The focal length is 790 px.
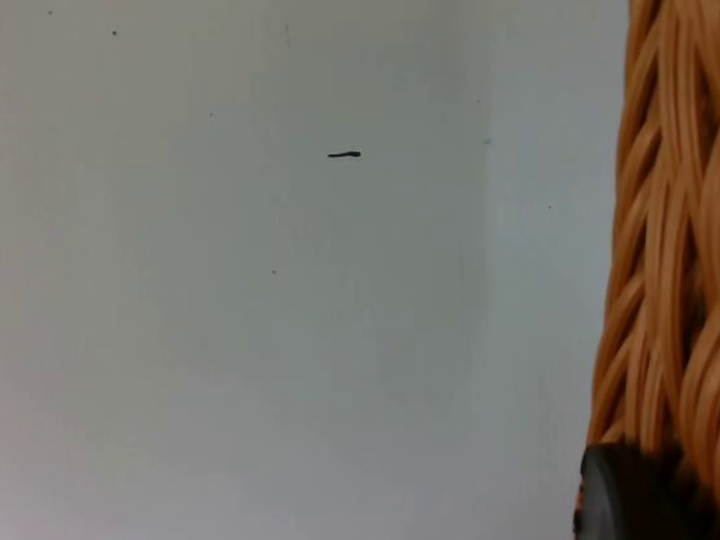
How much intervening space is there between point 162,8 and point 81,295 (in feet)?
0.360

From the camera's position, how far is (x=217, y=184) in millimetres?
309

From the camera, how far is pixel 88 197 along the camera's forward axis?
29.2 cm

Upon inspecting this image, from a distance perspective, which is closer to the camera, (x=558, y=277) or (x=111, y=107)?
(x=111, y=107)

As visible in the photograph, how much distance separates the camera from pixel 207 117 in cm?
30.2

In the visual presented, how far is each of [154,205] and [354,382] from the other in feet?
0.382

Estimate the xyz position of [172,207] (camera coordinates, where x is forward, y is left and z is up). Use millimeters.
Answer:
(304, 72, 24)

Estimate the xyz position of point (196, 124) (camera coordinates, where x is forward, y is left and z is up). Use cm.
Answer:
(30.1, 6.2, 5.5)

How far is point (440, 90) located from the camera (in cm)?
33.6

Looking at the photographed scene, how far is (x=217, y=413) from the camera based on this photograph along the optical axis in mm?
328

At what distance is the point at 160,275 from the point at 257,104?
0.252 ft

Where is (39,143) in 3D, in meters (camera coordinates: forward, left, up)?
(0.282, 0.114, 0.045)

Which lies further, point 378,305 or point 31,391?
point 378,305

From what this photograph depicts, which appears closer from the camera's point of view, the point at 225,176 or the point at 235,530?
the point at 225,176

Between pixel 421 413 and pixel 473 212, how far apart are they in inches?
3.77

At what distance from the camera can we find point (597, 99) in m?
0.368

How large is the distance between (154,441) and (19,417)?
0.170 ft

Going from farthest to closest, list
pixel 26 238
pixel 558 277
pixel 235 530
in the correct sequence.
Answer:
pixel 558 277, pixel 235 530, pixel 26 238

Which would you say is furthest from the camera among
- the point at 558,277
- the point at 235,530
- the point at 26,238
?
the point at 558,277

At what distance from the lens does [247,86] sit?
30.6 cm

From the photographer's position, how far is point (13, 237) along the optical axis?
0.285m

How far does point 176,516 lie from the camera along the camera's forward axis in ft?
1.083

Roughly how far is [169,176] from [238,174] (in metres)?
0.027
